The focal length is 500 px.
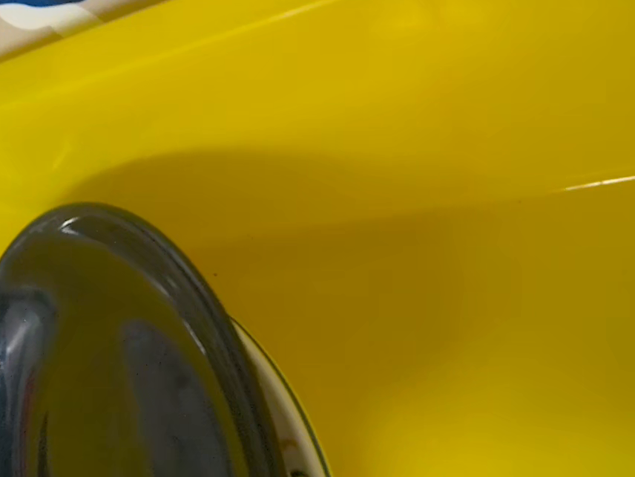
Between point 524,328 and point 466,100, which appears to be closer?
point 466,100

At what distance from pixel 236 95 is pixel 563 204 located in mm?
102

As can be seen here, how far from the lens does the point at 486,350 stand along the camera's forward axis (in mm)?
150

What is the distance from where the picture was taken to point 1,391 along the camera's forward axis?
13.0 centimetres

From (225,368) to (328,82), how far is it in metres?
0.059

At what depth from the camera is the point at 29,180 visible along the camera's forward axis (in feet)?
0.454

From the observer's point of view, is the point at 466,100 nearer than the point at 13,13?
Yes

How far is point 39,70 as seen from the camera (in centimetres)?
11.0

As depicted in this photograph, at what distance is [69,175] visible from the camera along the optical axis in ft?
0.450

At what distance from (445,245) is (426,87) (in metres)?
0.063

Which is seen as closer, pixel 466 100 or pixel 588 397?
pixel 466 100

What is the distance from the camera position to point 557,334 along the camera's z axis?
5.71 inches

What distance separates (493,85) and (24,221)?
14.4cm

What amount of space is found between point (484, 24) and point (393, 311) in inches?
3.47

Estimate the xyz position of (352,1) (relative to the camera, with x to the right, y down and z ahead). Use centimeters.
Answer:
(0.6, -3.8, 9.1)

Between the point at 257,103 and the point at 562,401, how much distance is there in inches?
4.37

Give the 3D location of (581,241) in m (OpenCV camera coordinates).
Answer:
(0.076, 0.002, 0.149)

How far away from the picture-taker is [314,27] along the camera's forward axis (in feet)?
0.311

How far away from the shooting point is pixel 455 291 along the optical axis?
15.7cm

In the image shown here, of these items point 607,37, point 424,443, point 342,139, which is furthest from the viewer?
point 424,443

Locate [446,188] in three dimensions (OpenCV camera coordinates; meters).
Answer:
(0.037, -0.013, 0.149)

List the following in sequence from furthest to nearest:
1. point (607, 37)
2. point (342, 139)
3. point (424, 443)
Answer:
point (424, 443), point (342, 139), point (607, 37)

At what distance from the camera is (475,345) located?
15.1cm
